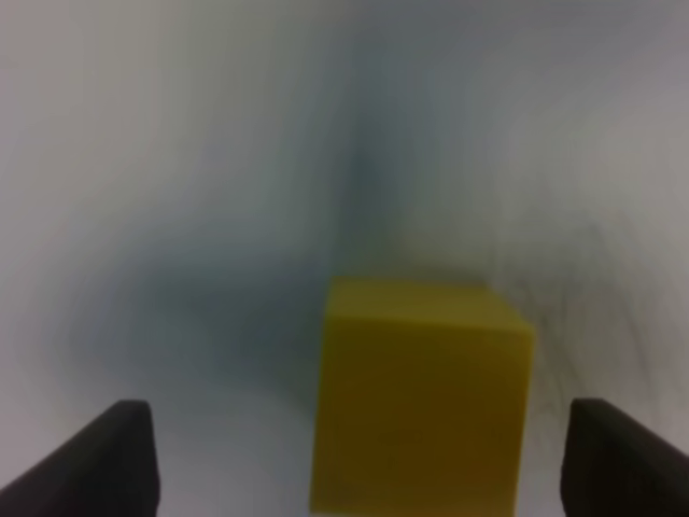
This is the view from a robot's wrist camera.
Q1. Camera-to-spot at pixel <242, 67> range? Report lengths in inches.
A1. 6.7 inches.

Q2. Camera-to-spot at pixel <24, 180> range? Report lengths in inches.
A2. 6.9 inches.

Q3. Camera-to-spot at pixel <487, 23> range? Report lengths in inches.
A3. 6.5 inches.

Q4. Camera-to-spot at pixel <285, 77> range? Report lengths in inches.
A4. 6.7 inches.

